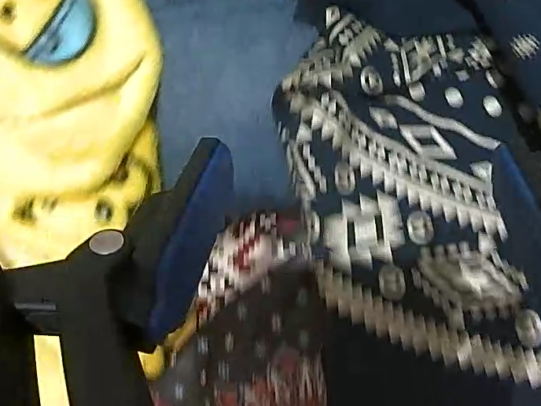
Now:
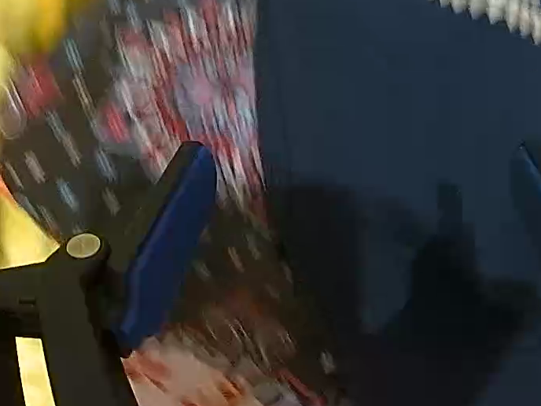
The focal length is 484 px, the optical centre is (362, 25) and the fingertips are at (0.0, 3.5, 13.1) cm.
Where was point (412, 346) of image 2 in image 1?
out of view
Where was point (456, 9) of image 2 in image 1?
[501, 378]
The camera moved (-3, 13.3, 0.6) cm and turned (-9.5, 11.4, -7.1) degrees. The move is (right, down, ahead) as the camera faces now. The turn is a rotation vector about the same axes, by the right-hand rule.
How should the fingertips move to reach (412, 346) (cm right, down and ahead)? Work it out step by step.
Same point in image 1: out of view, so can't triangulate
Estimated depth ~ 13.0 cm
Right of the camera ~ 1.6 cm
Down from the camera ~ 10.3 cm
From the fingertips = (right, down, depth) - fingertips = (1.6, 10.3, 13.0) - (0.0, 3.5, 13.1) = (1.6, 6.8, -0.1) cm
Between the fingers? no
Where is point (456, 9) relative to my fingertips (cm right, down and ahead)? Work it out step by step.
Same point in image 1: (501, 378)
Lens distortion: too large to triangulate
Estimated depth ~ 18.2 cm
Right of the camera = (x - centre x) * depth / focal length = (456 - 362) * 18.2 / 484 = 3.5 cm
Down from the camera = (y - centre y) * depth / focal length = (9 - 25) * 18.2 / 484 = -0.6 cm
From the fingertips = (right, down, depth) - fingertips = (3.5, -0.6, 18.2) - (0.0, 3.5, 13.1) = (3.5, -4.1, 5.1) cm
Between the fingers? no
